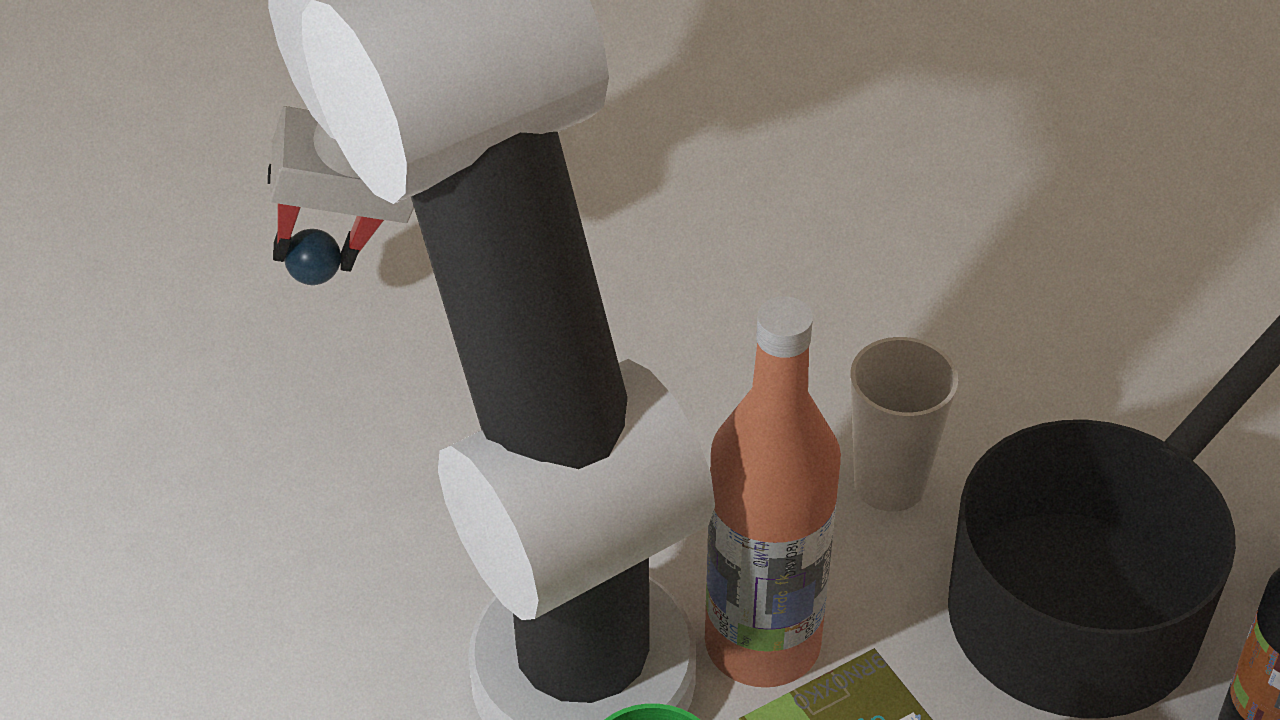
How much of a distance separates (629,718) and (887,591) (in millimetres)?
262

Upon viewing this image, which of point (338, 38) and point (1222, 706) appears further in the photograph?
point (1222, 706)

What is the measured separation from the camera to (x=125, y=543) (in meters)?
1.387

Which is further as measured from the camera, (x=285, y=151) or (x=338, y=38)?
(x=285, y=151)

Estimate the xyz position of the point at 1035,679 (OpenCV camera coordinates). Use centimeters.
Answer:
(24.6, 19.9, 127.3)

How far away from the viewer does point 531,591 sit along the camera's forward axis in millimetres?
1121

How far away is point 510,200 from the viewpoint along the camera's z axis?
1.046 metres

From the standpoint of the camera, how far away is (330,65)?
3.397 feet

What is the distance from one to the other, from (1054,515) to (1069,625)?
183mm

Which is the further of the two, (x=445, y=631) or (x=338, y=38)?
(x=445, y=631)

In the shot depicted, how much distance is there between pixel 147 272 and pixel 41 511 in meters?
0.236

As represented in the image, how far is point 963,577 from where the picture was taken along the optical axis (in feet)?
4.216

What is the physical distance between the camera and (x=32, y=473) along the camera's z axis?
1429mm

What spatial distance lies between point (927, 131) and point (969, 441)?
33.4 cm

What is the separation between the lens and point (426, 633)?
133.5 centimetres

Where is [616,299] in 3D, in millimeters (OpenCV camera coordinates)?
(-18, -46, 1543)

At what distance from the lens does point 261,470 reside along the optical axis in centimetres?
143.0
